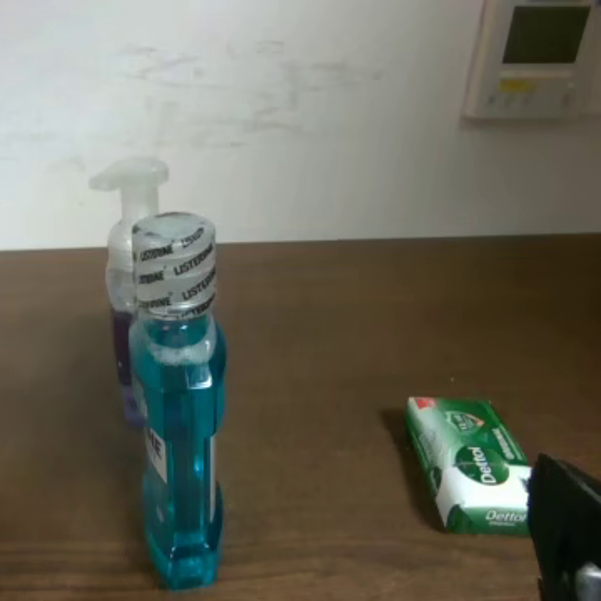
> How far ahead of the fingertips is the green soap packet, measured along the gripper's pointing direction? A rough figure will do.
0.15 metres
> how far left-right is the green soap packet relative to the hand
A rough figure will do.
0.13 metres right
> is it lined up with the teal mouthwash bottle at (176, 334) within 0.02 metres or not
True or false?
false
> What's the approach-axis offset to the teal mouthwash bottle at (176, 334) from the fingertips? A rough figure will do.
0.11 metres
